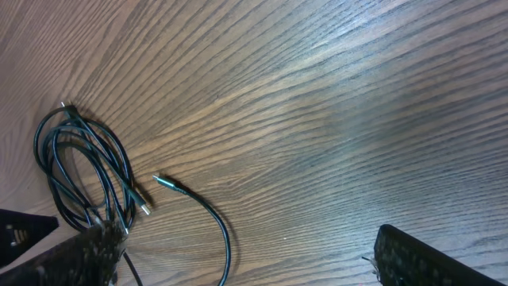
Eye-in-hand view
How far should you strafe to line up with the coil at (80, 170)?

About 23.9 centimetres left.

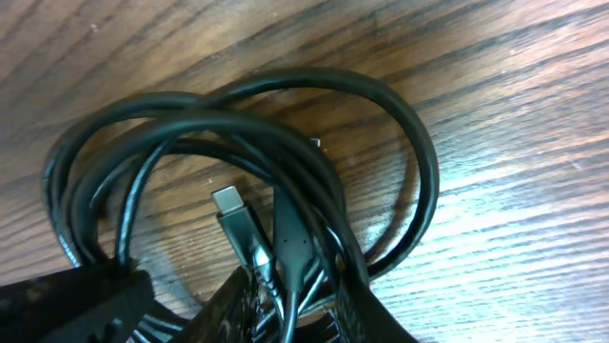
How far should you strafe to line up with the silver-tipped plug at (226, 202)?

About 2.2 centimetres left.

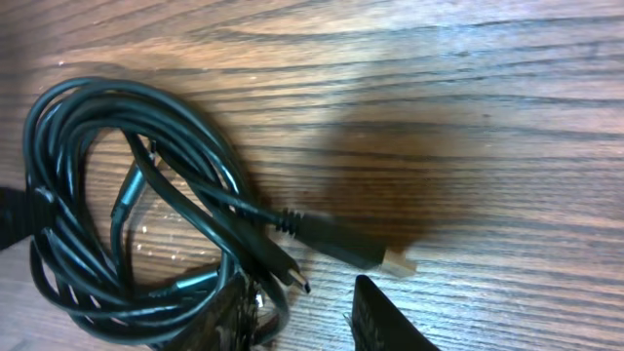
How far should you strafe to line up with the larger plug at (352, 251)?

About 1.6 centimetres right.

